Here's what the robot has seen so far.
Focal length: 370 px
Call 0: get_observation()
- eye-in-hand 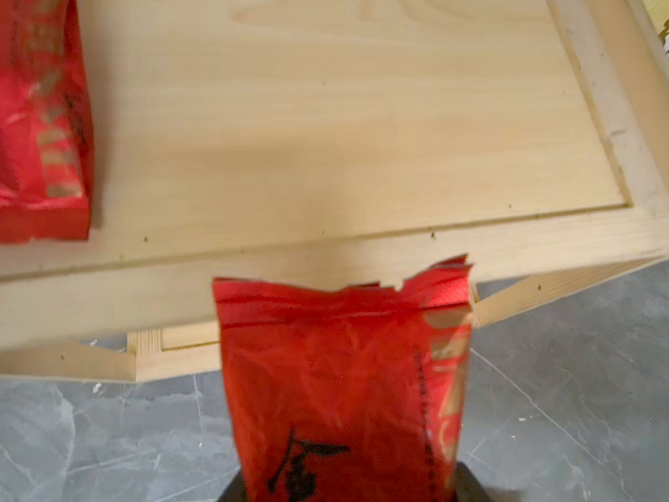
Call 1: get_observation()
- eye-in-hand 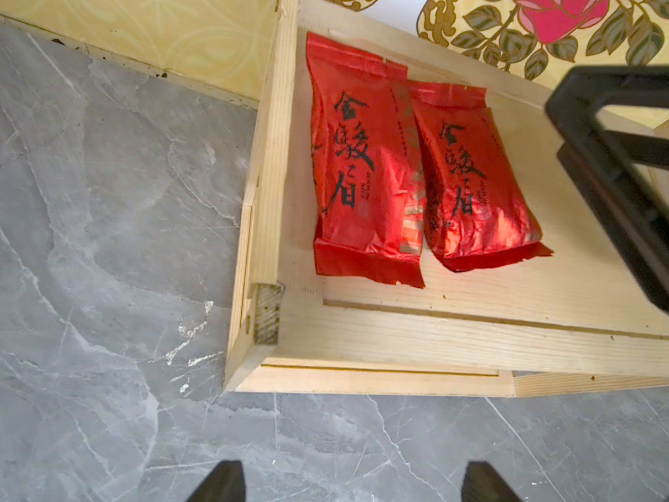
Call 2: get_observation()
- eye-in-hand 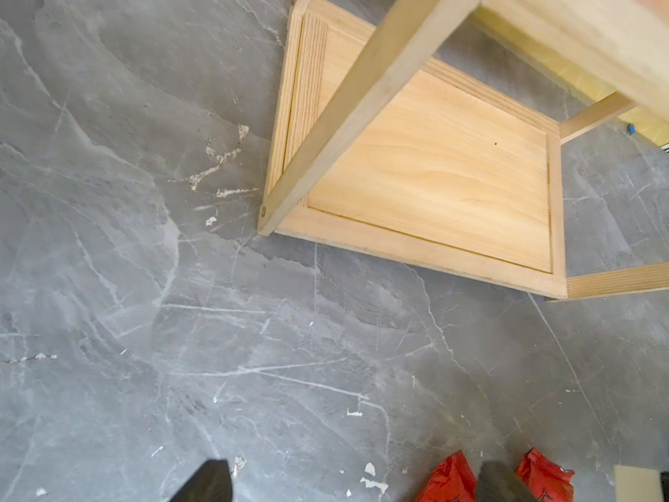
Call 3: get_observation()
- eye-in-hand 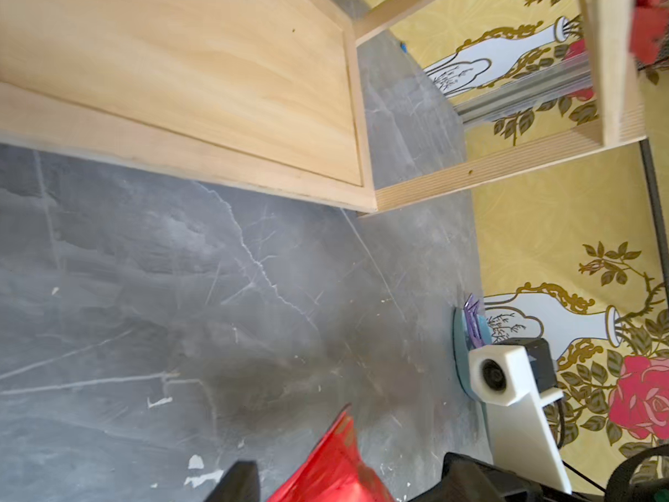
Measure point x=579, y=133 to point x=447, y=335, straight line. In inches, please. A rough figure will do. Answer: about 13 inches
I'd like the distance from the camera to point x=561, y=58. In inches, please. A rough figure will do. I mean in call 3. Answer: about 26 inches
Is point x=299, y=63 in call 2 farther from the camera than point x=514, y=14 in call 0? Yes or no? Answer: yes
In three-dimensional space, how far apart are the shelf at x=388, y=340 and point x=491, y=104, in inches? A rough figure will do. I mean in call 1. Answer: about 7 inches
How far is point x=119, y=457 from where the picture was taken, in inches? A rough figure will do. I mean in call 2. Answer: about 8 inches
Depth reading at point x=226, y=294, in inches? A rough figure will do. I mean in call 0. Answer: about 3 inches
